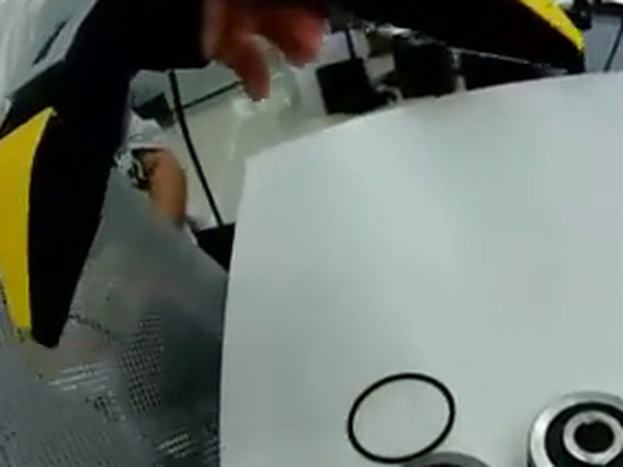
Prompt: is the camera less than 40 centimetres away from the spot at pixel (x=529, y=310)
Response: Yes

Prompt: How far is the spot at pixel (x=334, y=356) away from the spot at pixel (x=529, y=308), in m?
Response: Best guess: 0.094 metres.

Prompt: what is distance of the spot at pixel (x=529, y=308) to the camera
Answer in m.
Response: About 0.193 metres from the camera.

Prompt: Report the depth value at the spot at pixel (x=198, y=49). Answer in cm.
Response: That's 19.1 centimetres.

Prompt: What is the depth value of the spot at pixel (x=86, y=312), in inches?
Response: I'd say 9.0 inches.

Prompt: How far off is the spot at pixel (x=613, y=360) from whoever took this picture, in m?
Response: I'd estimate 0.151 metres.

